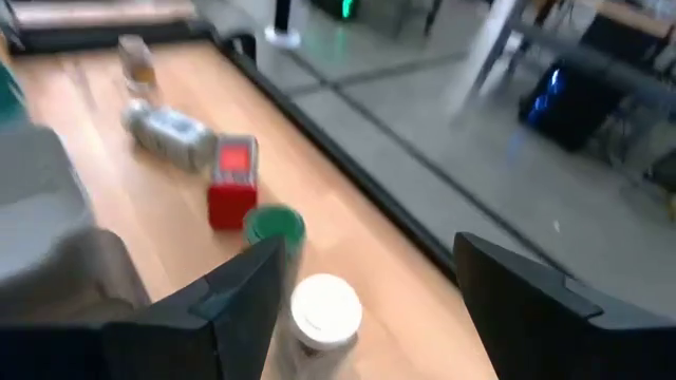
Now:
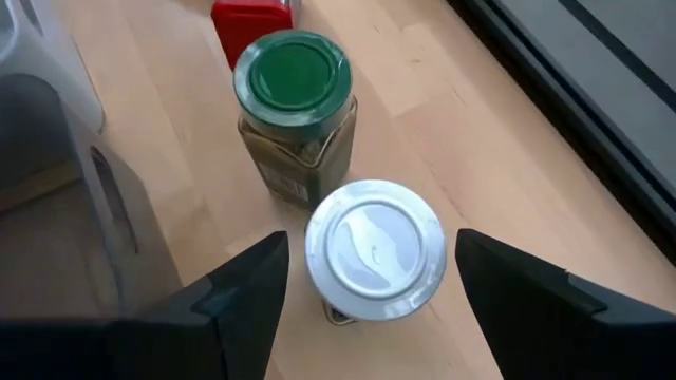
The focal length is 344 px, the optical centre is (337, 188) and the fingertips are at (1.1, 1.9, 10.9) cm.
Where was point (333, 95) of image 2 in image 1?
[296, 233]
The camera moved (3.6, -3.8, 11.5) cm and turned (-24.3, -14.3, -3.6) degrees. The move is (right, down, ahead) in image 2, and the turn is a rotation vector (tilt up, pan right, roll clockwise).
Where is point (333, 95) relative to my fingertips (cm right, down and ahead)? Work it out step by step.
In image 1: (296, 233)
Lens distortion: small
With the camera's turn undone = (296, 233) rotated by (24.3, 14.3, 3.6) degrees = (386, 83)
Shift in x = 386 - 333 = 53 px
Pixels from centre = 386 - 337 = 49 px
Depth = (focal length · move right - pixels from centre · move ahead) / shift = (344 · 3.6 - 49 · 11.5) / 53 = (1238.4 - 563.5) / 53 = 674.9 / 53 = 12.7 cm
Right of the camera = (x - centre x) · depth / focal length = (333 - 337) · 12.7 / 344 = -0.1 cm
Down from the camera = (y - centre y) · depth / focal length = (95 - 188) · 12.7 / 344 = -3.4 cm
From the fingertips = (right, down, depth) - fingertips = (-0.1, -3.4, 12.7) - (1.1, 1.9, 10.9) = (-1.2, -5.3, 1.8) cm
Between the fingers? no
